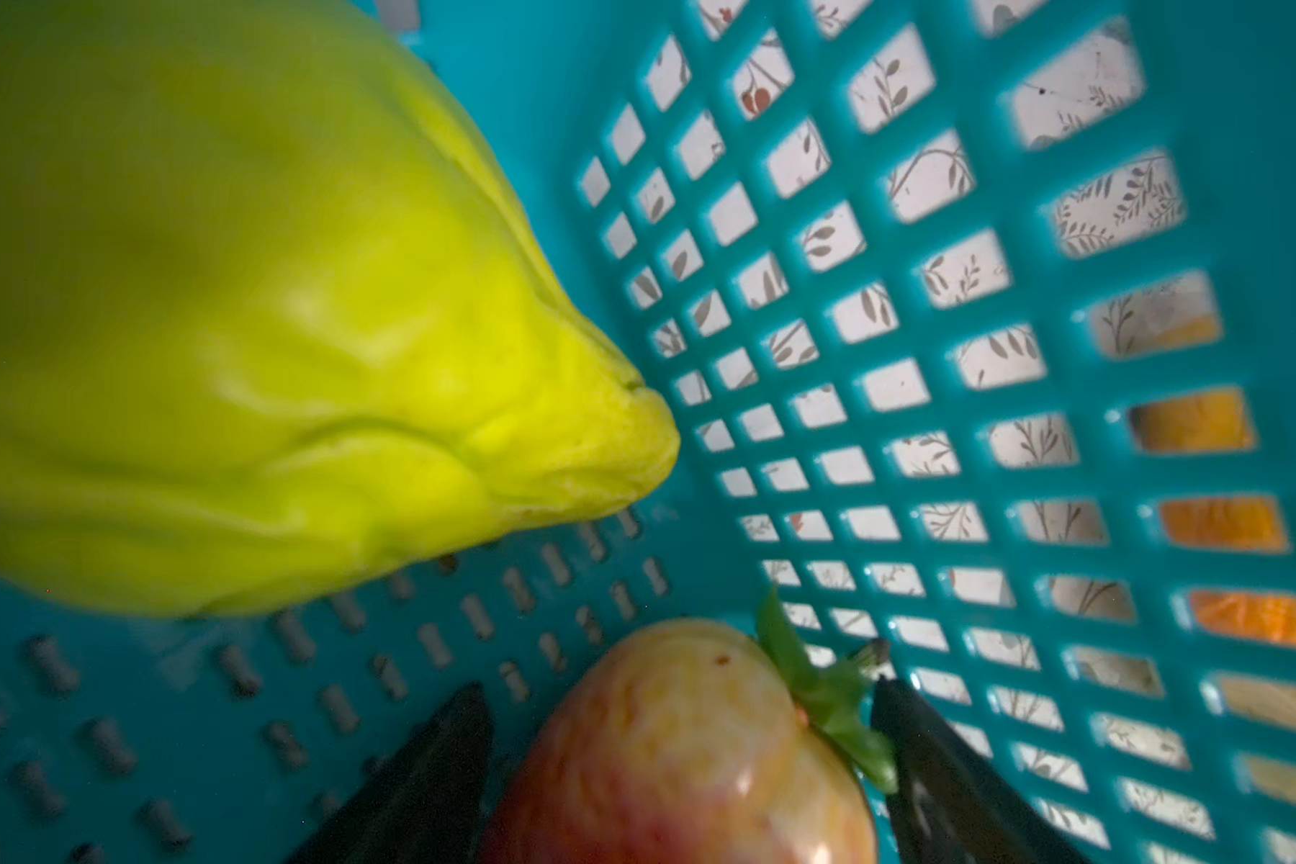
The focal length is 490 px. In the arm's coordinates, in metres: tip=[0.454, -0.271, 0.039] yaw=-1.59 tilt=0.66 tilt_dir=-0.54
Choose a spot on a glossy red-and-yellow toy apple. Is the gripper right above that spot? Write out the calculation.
Glossy red-and-yellow toy apple: pixel (685, 747)
Spot straight below the gripper: (676, 712)
Gap right in the picture ≈ -0.008 m
Gap up in the picture ≈ 0.005 m (measured parallel to the ground, though from here the point appears below the landing spot)
Picture right, in the arm's axes = (cos(yaw), sin(yaw)) = (cos(-1.59), sin(-1.59)) = (-0.019, -1.000)
Picture up, in the arm's axes = (-sin(yaw), cos(yaw)) = (1.000, -0.019)
Move = gap right × picture right + gap up × picture up = -0.008 × (-0.019, -1.000) + 0.005 × (1.000, -0.019) = (0.005, 0.008) m
New position = tip + move = (0.454, -0.271) + (0.005, 0.008) = (0.459, -0.263) m
Length of the move = √(0.005² + 0.008²) = 0.009 m
Lined up (within 0.02 m)? 0.009 < 0.02, so yes
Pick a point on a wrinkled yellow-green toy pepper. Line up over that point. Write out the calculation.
Wrinkled yellow-green toy pepper: pixel (289, 335)
Spot straight below the gripper: (676, 712)
Gap right in the picture ≈ -0.052 m
Gap up in the picture ≈ 0.053 m
Picture right, in the arm's axes = (cos(yaw), sin(yaw)) = (cos(-1.59), sin(-1.59)) = (-0.019, -1.000)
Picture up, in the arm's axes = (-sin(yaw), cos(yaw)) = (1.000, -0.019)
Move = gap right × picture right + gap up × picture up = -0.052 × (-0.019, -1.000) + 0.053 × (1.000, -0.019) = (0.054, 0.051) m
New position = tip + move = (0.454, -0.271) + (0.054, 0.051) = (0.508, -0.220) m
Length of the move = √(0.054² + 0.051²) = 0.074 m
Already lined up (within 0.02 m)? 0.074 ≥ 0.02, so no
